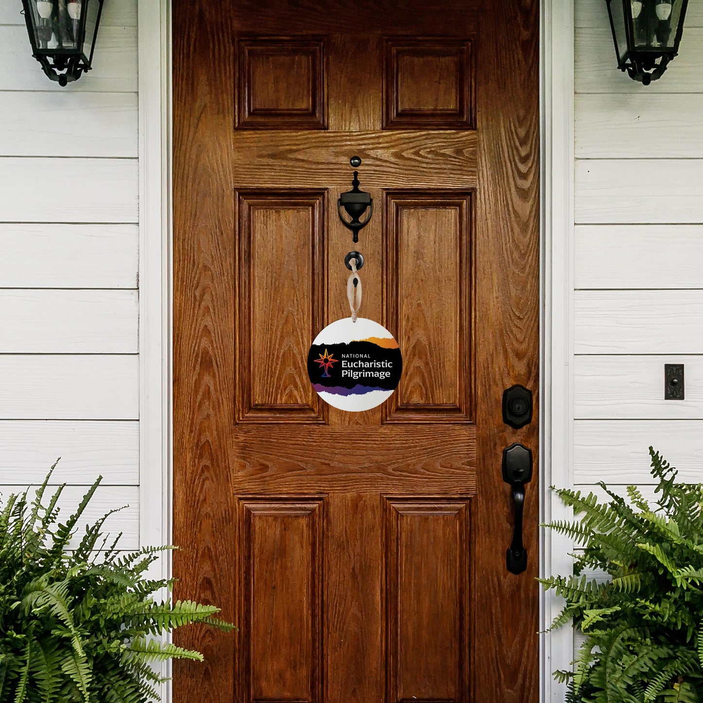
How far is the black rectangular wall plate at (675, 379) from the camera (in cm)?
151.9
